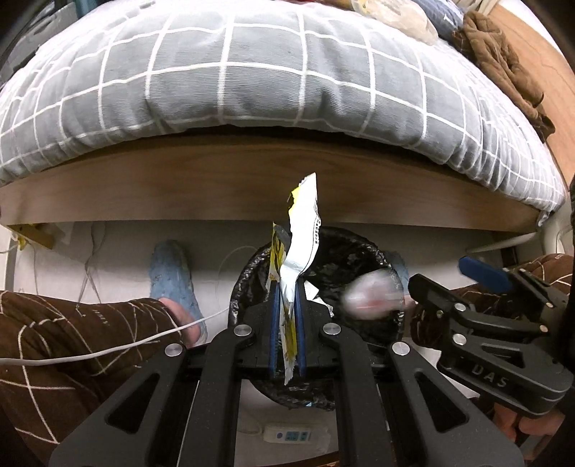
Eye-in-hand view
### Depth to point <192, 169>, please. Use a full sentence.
The camera is separated from point <192, 169> by 198 millimetres.

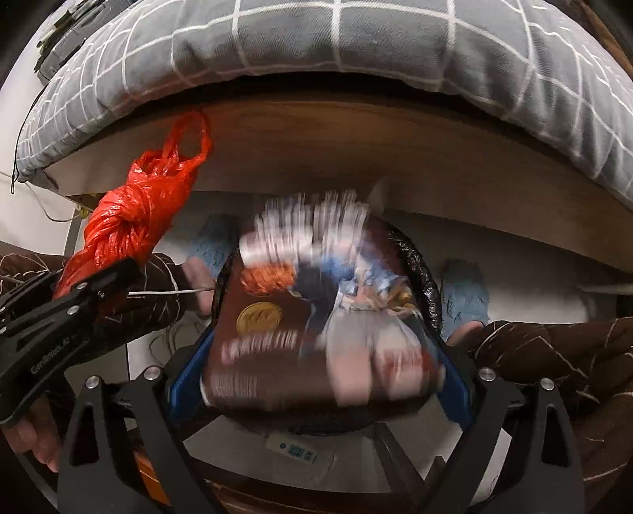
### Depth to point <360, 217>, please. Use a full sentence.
The camera is separated from point <360, 217> by 134 millimetres.

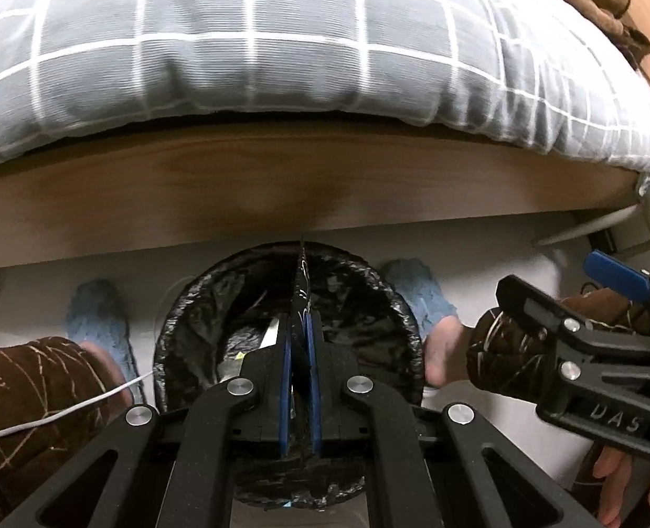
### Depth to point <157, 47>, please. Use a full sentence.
The camera is separated from point <157, 47> by 91 millimetres.

